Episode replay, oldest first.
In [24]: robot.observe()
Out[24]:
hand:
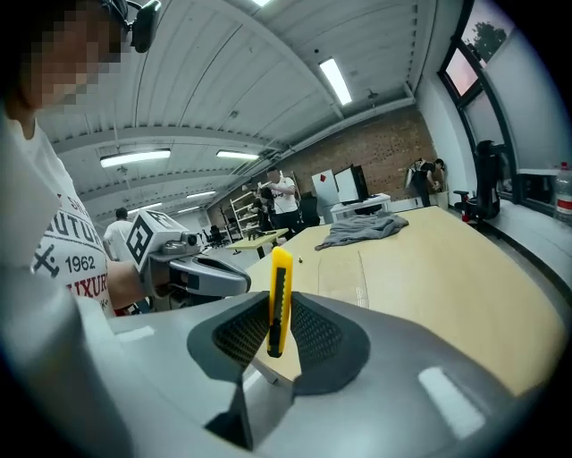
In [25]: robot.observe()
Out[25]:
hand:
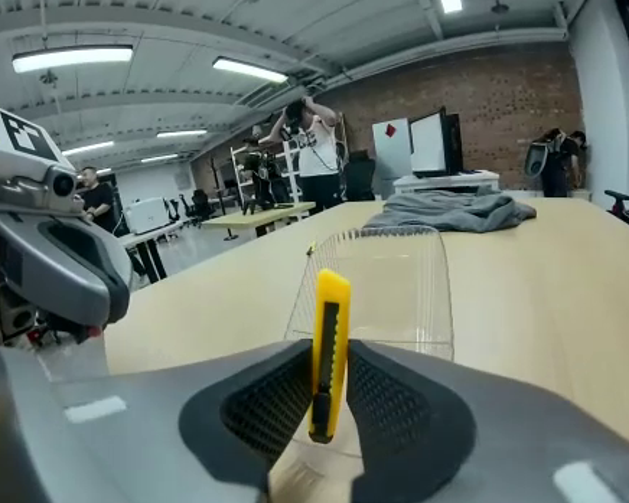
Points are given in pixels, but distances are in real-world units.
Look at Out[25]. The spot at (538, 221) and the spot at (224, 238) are 4.76 metres apart.
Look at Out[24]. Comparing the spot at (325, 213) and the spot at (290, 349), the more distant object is the spot at (325, 213).
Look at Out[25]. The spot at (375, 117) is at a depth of 3.43 metres.
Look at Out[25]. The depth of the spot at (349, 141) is 3.96 metres.
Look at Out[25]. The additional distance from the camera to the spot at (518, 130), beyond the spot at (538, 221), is 1.69 metres.
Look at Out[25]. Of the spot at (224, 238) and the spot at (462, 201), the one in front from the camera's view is the spot at (462, 201).
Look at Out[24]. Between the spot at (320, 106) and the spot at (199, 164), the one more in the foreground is the spot at (320, 106).
